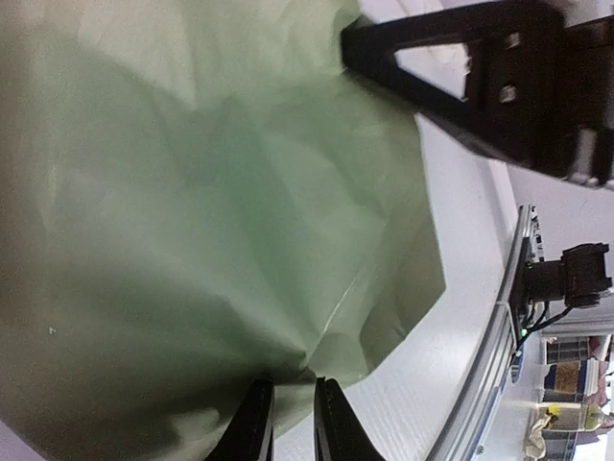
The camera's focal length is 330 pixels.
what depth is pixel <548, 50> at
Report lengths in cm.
Around 7.9 cm.

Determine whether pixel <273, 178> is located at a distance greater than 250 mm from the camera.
no

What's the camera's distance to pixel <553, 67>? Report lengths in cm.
8.0 cm.

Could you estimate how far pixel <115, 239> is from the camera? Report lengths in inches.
It's about 3.8 in away.

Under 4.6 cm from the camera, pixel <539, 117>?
no

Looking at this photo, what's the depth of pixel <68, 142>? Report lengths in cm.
Roughly 8.8 cm.

